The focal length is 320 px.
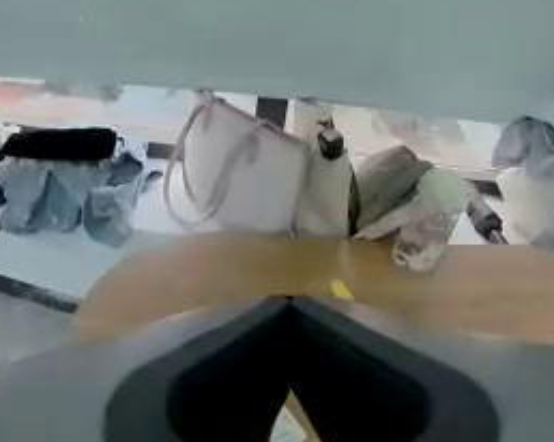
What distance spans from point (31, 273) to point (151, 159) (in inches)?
14.72

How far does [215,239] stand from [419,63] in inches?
23.69

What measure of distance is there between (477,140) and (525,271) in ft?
1.851

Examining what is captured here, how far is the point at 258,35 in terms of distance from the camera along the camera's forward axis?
1.973ft

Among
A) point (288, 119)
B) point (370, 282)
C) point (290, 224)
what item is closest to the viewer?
point (370, 282)

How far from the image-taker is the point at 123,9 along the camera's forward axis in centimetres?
53.8

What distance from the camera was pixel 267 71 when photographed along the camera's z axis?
654 millimetres

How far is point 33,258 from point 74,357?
65.0cm

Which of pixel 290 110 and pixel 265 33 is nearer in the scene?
pixel 265 33

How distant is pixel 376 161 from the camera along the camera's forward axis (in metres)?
0.677

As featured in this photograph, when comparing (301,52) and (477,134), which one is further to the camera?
(477,134)

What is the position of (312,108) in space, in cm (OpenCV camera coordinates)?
(7.7, -24.1, 66.4)

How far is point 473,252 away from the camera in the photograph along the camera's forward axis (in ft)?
1.966

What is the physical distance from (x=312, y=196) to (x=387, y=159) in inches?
8.55

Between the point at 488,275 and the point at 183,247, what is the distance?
541 millimetres

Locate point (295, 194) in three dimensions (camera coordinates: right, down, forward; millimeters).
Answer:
(31, -45, 550)

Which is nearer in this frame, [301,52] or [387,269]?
[387,269]

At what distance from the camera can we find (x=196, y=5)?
1.804 ft

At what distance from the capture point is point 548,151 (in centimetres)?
60.4

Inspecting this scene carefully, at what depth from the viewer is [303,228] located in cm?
62.7

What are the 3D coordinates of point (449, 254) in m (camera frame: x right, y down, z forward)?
(0.328, 0.074, 0.589)

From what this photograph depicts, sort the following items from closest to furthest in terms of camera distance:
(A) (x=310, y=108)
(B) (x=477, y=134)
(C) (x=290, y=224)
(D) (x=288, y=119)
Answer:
(C) (x=290, y=224)
(A) (x=310, y=108)
(D) (x=288, y=119)
(B) (x=477, y=134)

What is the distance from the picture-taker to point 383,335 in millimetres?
88
